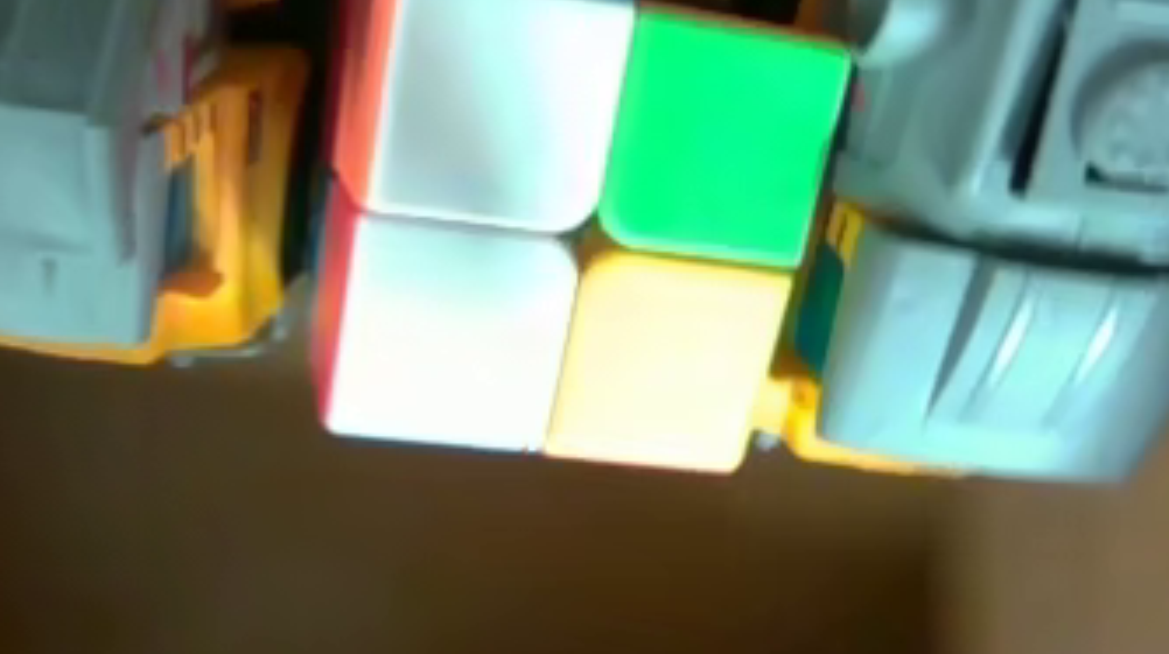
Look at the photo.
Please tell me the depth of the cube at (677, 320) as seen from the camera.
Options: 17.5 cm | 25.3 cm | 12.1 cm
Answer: 12.1 cm
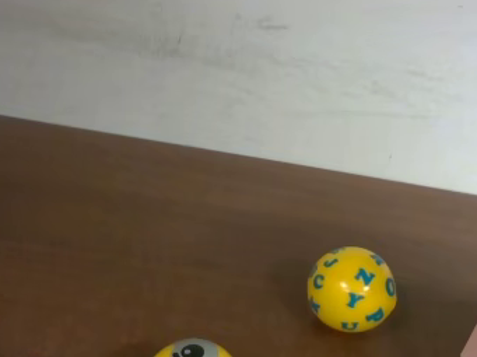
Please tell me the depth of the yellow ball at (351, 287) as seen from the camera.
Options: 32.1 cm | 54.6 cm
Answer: 32.1 cm
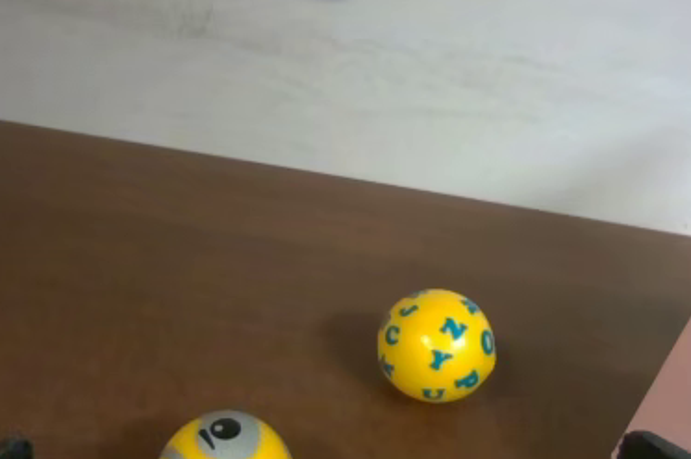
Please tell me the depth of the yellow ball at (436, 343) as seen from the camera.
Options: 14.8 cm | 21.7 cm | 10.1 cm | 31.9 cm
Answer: 31.9 cm
